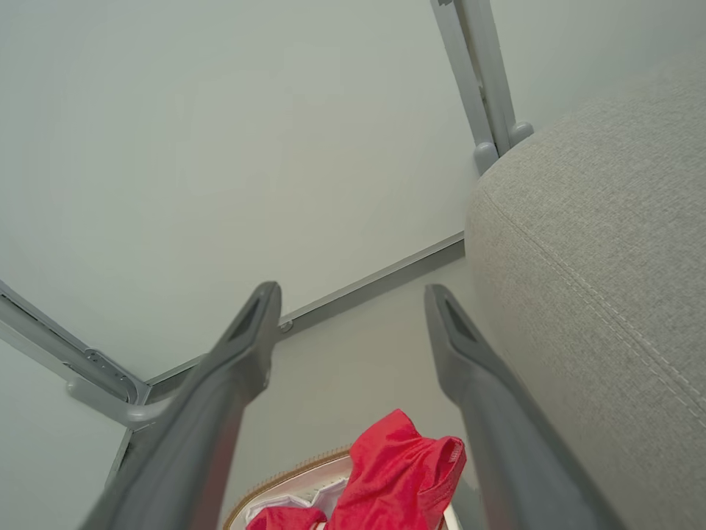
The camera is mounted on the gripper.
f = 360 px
The distance from the camera to the spot at pixel [522, 406] is 6.7 cm.
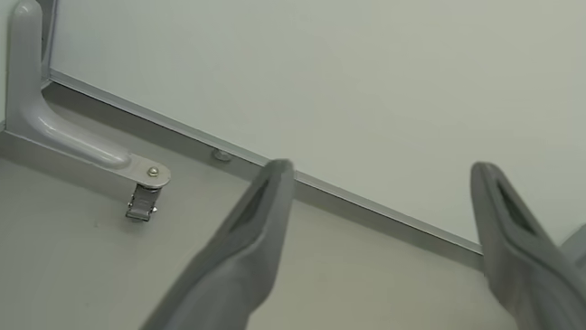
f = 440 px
The distance from the camera to the spot at pixel [566, 3] is 56.0 cm.
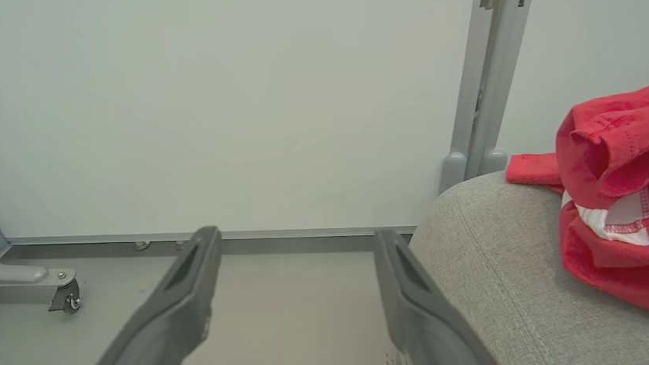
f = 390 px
The distance from the camera to the spot at pixel [551, 244] is 31.9 cm.
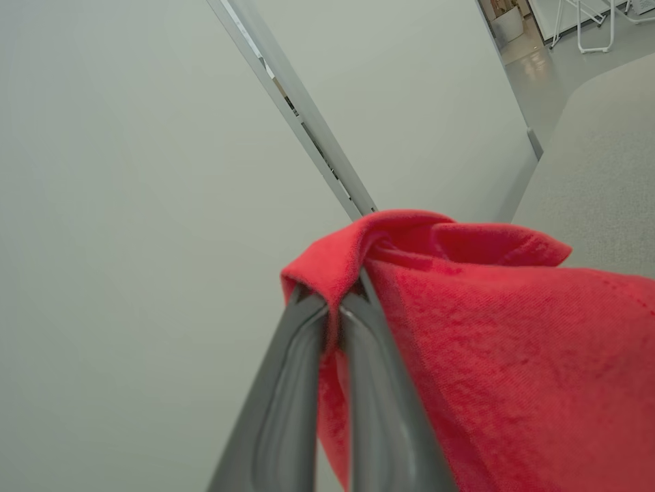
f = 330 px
The distance from the camera to the spot at pixel [531, 111] is 220.1 cm.
